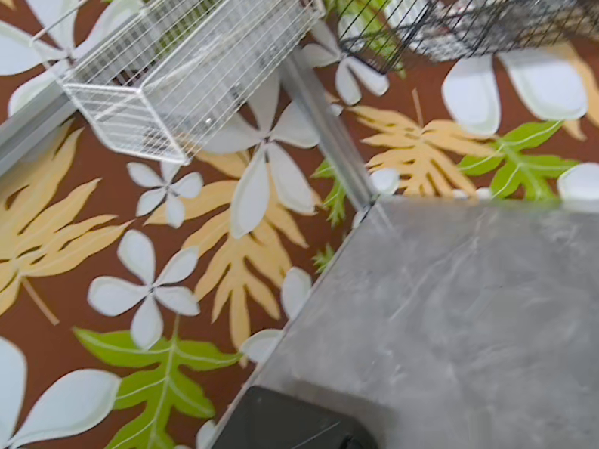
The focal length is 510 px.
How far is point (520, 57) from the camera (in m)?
0.586
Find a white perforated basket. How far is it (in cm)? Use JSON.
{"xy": [162, 82], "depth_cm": 47.9}
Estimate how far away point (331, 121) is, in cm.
83.7
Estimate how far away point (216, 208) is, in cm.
73.3
